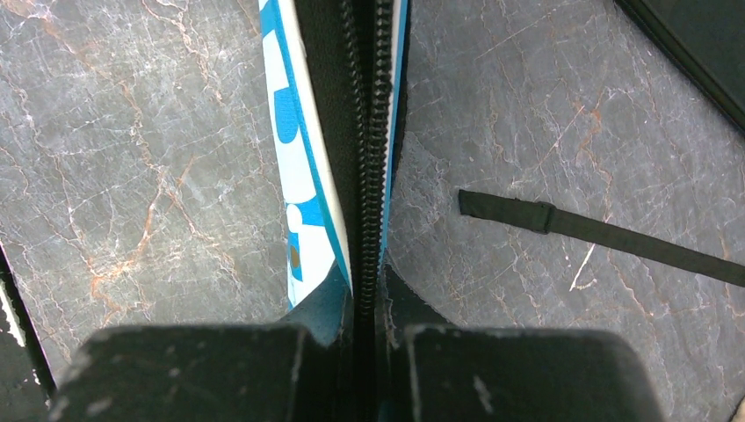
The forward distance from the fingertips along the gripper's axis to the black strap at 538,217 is 0.10 m.
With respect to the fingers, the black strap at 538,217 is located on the right.
